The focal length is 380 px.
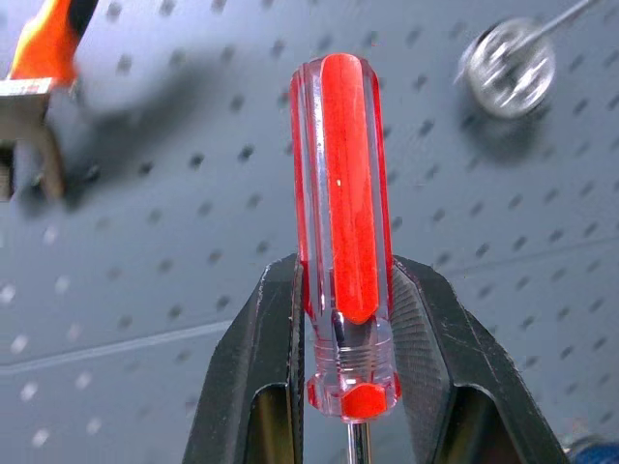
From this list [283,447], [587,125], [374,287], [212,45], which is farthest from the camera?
[587,125]

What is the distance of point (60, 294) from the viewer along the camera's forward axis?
7.47 inches

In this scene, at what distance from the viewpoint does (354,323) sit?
0.085m

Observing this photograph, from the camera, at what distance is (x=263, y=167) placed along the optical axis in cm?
19.6

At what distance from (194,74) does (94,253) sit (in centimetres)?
10.2

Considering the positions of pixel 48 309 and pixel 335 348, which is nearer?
pixel 335 348

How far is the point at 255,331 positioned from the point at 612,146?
261 mm

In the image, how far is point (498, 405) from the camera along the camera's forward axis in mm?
57

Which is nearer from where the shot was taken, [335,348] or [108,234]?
[335,348]

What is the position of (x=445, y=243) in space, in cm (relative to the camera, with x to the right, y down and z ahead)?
(7.9, 0.4, 22.0)

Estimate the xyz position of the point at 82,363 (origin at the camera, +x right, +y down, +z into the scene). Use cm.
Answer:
(-11.7, 6.7, 19.6)

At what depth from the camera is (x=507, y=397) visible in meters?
0.058

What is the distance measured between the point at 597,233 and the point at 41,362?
0.329 meters

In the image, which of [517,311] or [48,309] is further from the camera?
[517,311]

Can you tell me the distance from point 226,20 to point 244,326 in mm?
168

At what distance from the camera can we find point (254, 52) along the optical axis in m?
0.189

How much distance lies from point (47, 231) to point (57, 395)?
0.087 metres

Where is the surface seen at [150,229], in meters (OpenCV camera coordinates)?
(-0.079, -0.003, 0.191)

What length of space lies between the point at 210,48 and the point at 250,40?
0.067 ft

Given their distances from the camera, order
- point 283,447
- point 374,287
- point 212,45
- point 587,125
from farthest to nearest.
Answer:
point 587,125, point 212,45, point 374,287, point 283,447

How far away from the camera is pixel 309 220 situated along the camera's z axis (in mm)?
90

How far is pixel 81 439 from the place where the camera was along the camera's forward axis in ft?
0.654

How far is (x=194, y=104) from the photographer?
18.6 cm
